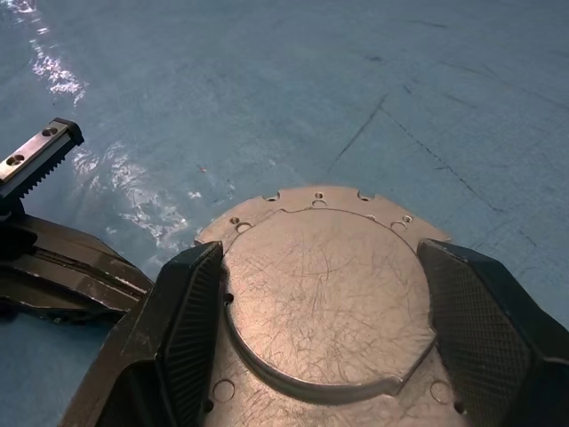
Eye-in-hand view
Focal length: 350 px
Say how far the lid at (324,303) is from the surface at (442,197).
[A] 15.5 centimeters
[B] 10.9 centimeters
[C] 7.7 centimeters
B
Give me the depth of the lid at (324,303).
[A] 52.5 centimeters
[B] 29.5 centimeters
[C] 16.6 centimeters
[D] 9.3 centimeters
D
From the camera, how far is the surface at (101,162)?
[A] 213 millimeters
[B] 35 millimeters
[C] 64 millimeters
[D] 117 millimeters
A
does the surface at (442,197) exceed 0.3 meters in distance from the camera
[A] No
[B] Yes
A
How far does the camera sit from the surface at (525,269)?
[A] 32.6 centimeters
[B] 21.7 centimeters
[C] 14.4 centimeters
C
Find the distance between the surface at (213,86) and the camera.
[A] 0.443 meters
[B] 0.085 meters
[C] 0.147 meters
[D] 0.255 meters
D
